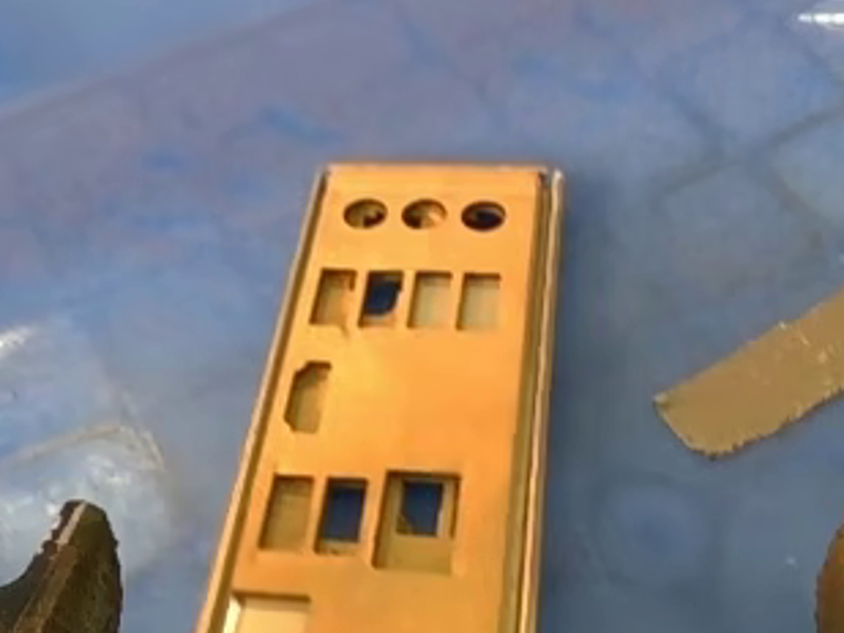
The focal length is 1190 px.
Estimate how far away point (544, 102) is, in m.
0.250
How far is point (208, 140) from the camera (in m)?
0.252
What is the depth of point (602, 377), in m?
0.205
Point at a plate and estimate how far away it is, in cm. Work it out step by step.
Location: (375, 424)
Edge pixels: (209, 590), (534, 612)
Apparent span = √((534 − 209)² + (612 − 590)²) = 326 px
Physical span ≈ 4.7 cm
Depth = focal length × physical span / apparent span = 1190 × 4.7 / 326 = 17.2 cm
